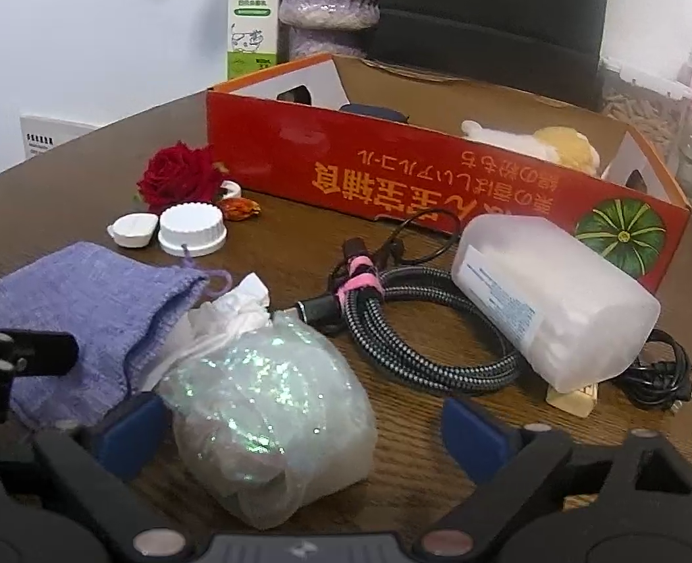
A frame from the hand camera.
The direct distance between the surface at (615, 43) and the surface at (371, 480) works out to 60.1 centimeters.
The camera is separated from the surface at (374, 27) by 54.4 centimeters.
Between the surface at (559, 478) and the surface at (387, 195), the nearer to the camera turns out to be the surface at (559, 478).
The surface at (371, 480) has a depth from the camera of 16.4 centimeters.
The surface at (405, 216) lies at a distance from the surface at (387, 195) of about 1.8 centimeters.
A straight line from the surface at (374, 27) to the surface at (559, 478) would be 58.0 centimeters long.
The estimated depth of the surface at (615, 43) from the camera is 49.9 centimeters.
The estimated depth of the surface at (405, 216) from the camera is 30.9 centimeters.
